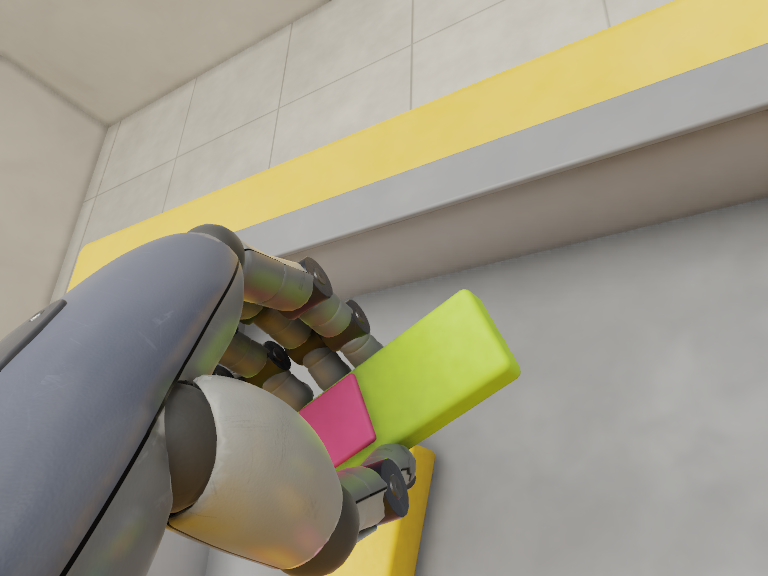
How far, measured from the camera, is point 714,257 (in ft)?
0.960

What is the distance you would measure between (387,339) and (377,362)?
191 mm

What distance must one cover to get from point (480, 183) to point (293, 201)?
10.86 inches

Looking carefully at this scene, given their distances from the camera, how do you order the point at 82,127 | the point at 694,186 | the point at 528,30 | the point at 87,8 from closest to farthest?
the point at 694,186 → the point at 528,30 → the point at 87,8 → the point at 82,127

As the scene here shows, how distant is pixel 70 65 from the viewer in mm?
2410

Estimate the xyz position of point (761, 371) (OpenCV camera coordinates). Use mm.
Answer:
(179, 40, 261)

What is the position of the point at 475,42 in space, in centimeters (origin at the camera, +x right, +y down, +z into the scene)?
(26.0, -69.7, 155.9)

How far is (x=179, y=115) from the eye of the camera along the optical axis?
2.386 meters

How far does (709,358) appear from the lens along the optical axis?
0.275 meters

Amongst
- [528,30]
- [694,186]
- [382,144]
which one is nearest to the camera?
[694,186]

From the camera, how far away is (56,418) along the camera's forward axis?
0.076 meters

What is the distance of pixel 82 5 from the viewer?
7.023 feet

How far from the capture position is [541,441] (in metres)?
0.302

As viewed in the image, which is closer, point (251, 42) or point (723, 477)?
point (723, 477)

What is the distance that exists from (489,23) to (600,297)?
1.465m

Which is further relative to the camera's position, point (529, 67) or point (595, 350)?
point (529, 67)

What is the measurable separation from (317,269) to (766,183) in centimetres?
24.3

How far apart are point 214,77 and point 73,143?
2.617 ft

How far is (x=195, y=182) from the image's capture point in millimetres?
2083

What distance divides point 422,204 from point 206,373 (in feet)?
0.707

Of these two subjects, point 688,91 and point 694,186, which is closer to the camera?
point 688,91

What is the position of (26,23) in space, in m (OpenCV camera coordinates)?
(-1.447, -1.071, 2.224)

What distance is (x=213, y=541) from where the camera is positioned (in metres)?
0.100
